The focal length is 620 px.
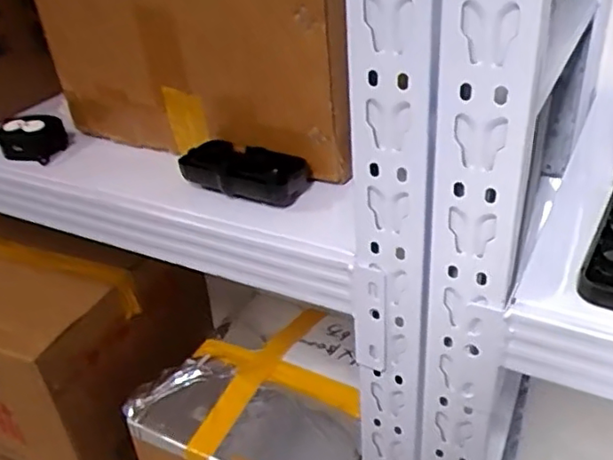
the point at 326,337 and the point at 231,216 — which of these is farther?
the point at 326,337

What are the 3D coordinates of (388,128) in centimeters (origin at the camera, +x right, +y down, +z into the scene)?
(4.9, -6.1, 37.5)

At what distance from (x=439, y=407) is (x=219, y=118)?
0.30 meters

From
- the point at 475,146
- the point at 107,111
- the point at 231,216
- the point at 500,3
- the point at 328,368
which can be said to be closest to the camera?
the point at 500,3

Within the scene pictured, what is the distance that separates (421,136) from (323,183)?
0.570 ft

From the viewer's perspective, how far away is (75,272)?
97.4 cm

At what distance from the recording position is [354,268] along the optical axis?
0.44m

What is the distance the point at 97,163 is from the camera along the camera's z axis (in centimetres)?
60.9

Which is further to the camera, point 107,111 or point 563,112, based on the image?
point 563,112

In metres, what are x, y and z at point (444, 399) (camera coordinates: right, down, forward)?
(0.102, 0.125, 0.463)

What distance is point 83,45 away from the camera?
2.143 feet

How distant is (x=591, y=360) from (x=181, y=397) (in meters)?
0.67

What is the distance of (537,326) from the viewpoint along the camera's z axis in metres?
0.39

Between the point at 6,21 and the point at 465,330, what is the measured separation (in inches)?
21.33

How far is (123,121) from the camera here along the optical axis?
0.61m

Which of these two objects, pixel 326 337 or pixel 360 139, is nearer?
pixel 360 139

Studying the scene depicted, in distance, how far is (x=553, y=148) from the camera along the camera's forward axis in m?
0.73

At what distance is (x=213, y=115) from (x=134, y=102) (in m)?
0.09

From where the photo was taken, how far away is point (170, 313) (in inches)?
40.32

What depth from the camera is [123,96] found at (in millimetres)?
584

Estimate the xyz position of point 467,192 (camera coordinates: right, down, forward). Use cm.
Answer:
(9.4, -2.2, 36.4)

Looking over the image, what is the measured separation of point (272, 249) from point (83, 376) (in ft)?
1.88

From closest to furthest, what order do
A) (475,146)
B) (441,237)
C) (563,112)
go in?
(475,146) < (441,237) < (563,112)
